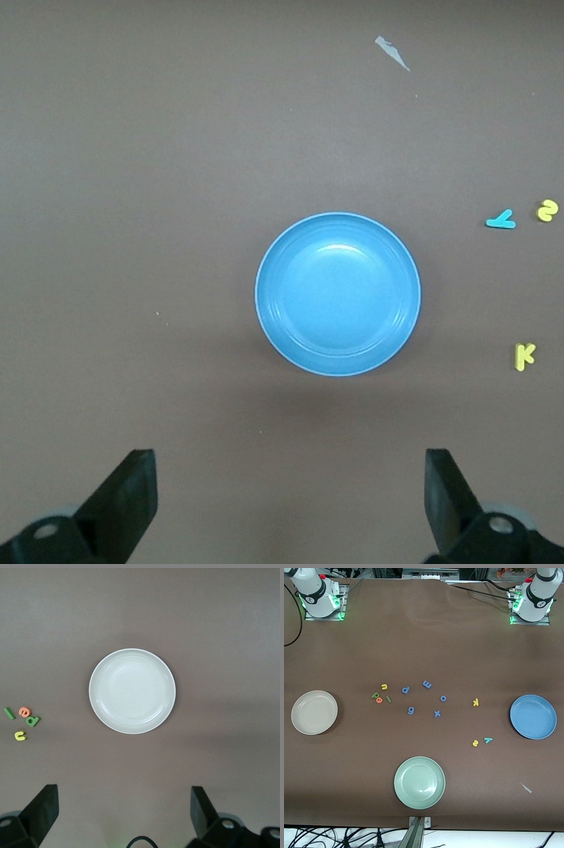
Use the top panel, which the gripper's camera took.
Question: Looking at this wrist-camera photo, should the end effector go up or down to be pointed right at the blue plate at (337, 295)?
Answer: up

Question: What lateral correction lines the TCP up with the blue plate at (337, 295)?
Answer: right 0.03 m

Question: Looking at this photo, what's the depth of the blue plate at (337, 295)?
Answer: roughly 0.56 m

